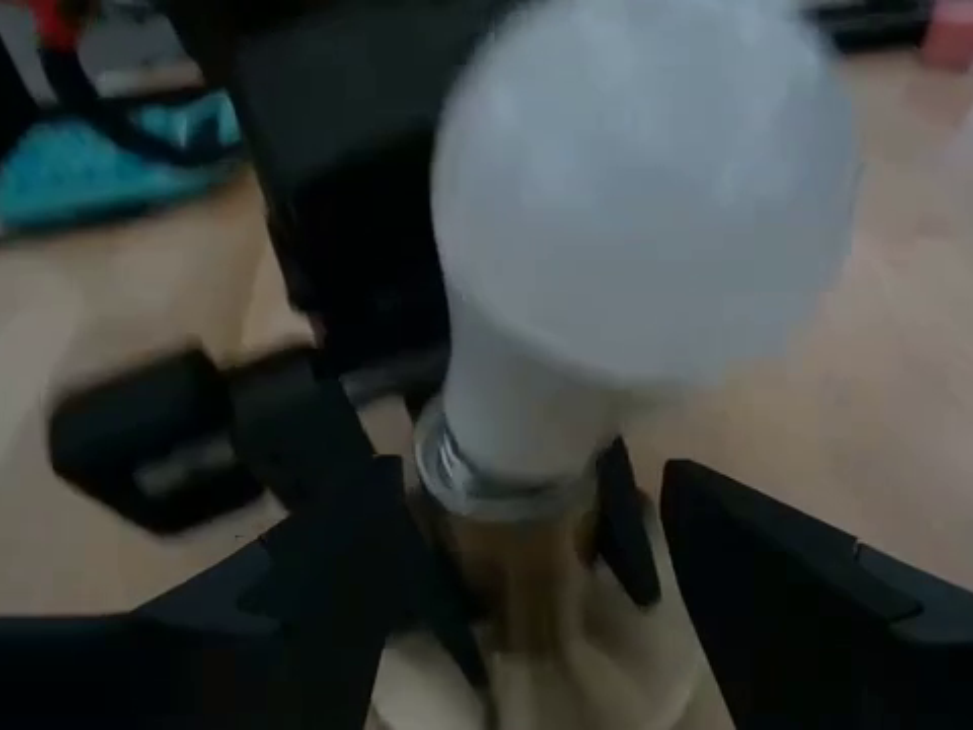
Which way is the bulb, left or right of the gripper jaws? Right
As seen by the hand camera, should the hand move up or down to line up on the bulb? Up
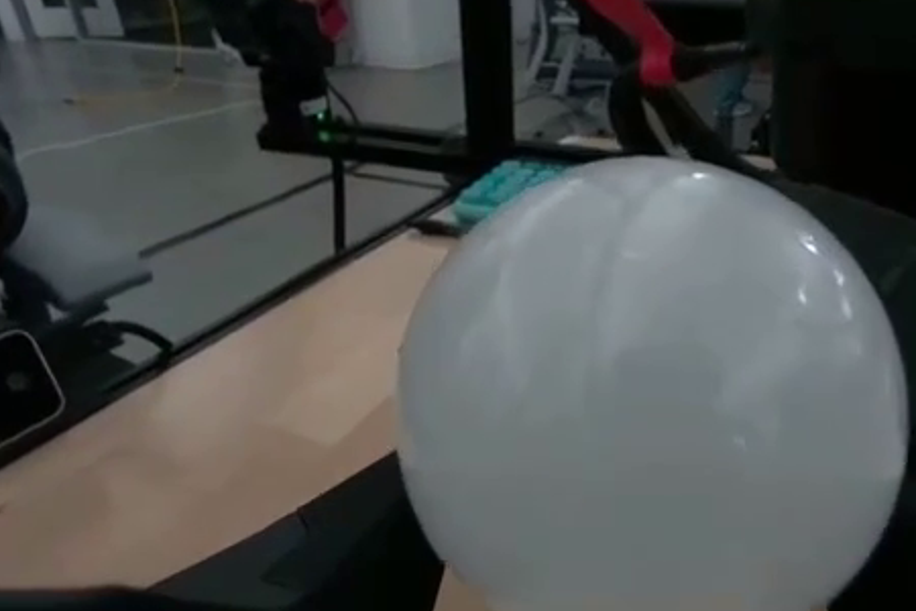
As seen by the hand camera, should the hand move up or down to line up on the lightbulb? Up
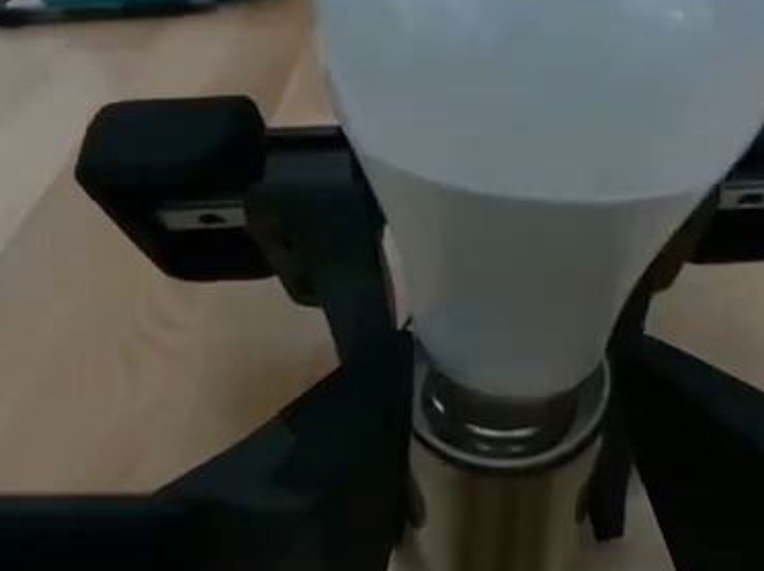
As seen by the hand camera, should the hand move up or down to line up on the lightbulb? Up
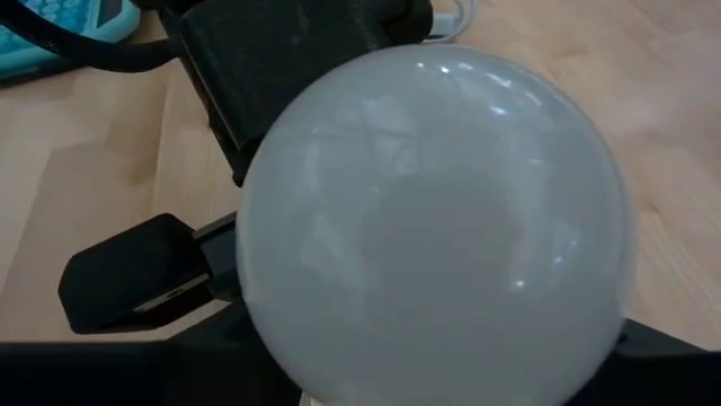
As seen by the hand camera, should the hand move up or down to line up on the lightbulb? Up
